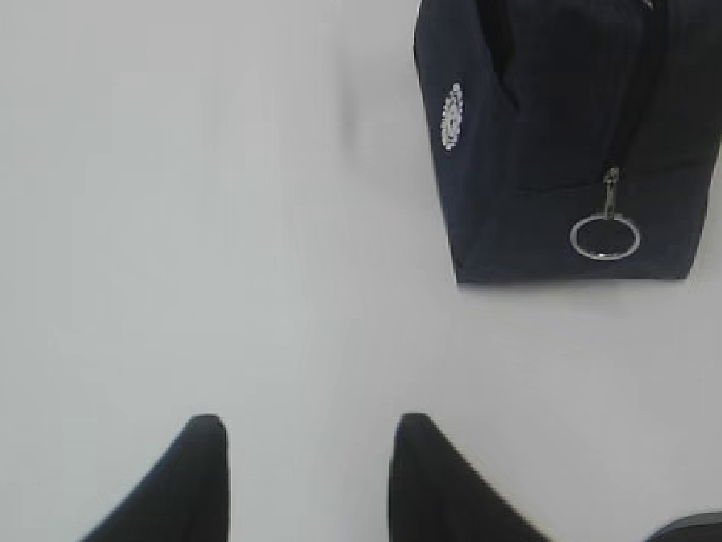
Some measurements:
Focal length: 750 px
1. Does the end effector need a leftward or rightward shift to align with the small round white logo?
A. right
B. left
A.
2. How far ahead of the fingertips, along the gripper's axis, is the small round white logo?
A. 5.4 inches
B. 20.1 inches
C. 10.4 inches
C.
3. In the wrist camera image, does the gripper need to move up or down to point straight at the small round white logo?
A. down
B. up
B.
